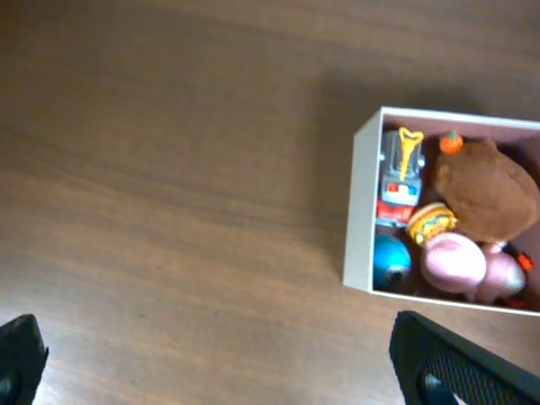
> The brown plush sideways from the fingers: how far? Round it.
0.27 m right
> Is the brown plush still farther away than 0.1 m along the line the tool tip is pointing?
Yes
